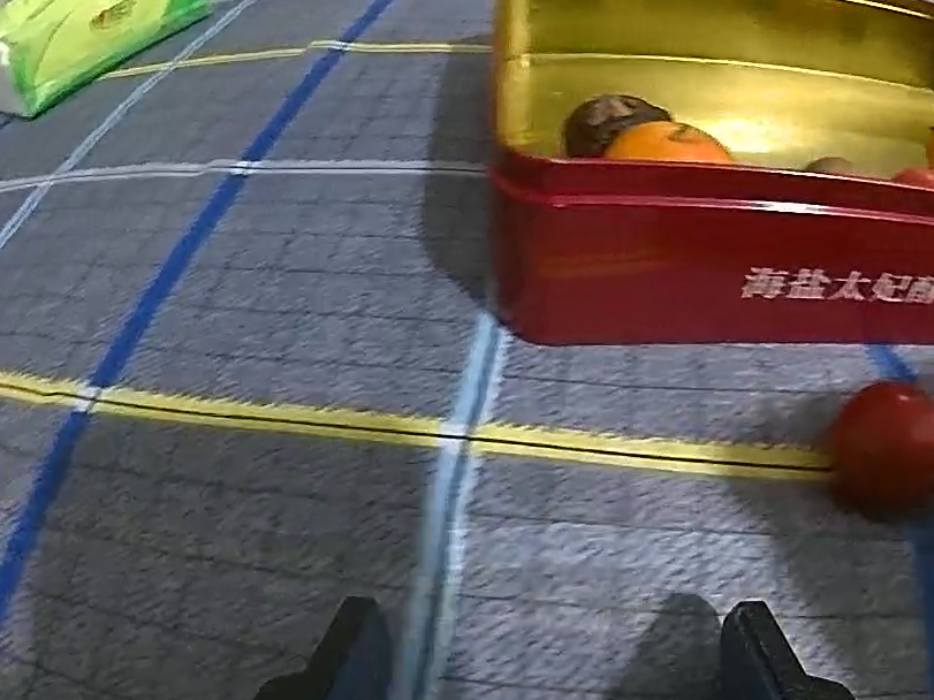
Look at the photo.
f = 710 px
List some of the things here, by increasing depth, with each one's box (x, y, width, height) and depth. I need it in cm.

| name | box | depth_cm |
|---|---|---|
| orange fruit | [603, 121, 132, 44] | 17.6 |
| dark brown round fruit | [562, 94, 111, 64] | 20.7 |

